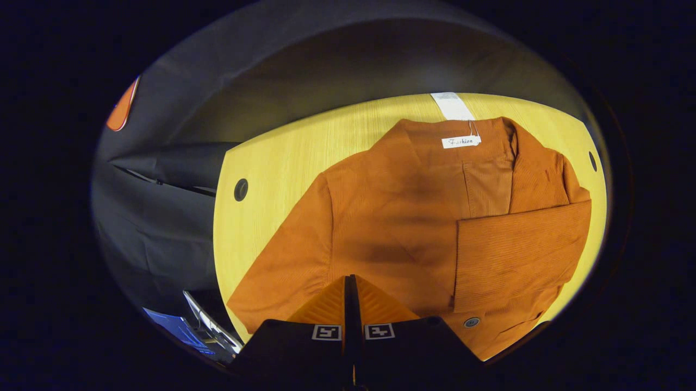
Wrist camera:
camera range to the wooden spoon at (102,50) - Not in the image.
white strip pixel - (451,106)
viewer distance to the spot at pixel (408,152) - 20.0 cm.
